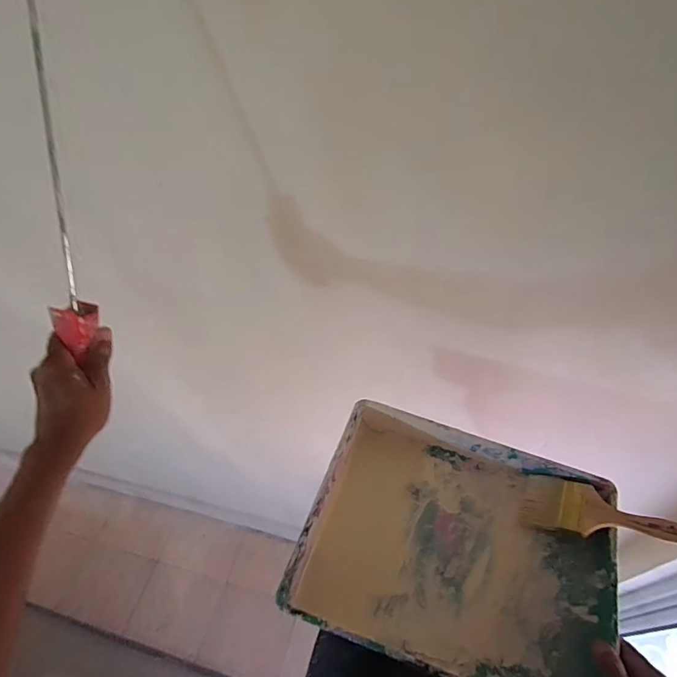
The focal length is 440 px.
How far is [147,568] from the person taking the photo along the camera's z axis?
6.739 ft

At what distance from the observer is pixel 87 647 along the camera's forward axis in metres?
1.808

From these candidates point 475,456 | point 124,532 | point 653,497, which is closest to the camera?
point 475,456

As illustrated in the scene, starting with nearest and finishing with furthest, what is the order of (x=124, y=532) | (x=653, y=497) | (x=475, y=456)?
1. (x=475, y=456)
2. (x=653, y=497)
3. (x=124, y=532)

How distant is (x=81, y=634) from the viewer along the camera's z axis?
187.4 centimetres

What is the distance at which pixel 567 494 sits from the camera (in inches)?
21.37

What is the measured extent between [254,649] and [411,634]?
1823 millimetres

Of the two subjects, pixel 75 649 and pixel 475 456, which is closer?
pixel 475 456

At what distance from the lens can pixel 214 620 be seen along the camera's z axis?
1.971 meters

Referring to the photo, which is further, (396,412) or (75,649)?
(75,649)

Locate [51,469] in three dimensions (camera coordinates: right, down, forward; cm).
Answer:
(-26.0, 12.1, 40.5)

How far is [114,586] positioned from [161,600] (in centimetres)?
22.3

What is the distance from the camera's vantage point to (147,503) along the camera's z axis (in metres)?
2.192

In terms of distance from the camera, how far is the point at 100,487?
2.159 meters

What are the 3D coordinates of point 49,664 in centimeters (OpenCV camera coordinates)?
(-110.7, 125.7, 167.2)

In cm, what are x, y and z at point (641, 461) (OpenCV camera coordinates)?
(53.8, 22.0, 74.8)

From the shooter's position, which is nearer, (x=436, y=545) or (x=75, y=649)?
(x=436, y=545)

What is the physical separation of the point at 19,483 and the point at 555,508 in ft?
1.892

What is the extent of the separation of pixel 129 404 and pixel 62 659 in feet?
3.330

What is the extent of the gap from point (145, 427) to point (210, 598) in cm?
85.3

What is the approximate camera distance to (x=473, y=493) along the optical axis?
0.569m

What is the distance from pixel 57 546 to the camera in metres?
2.048

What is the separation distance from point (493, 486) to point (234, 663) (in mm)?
1912
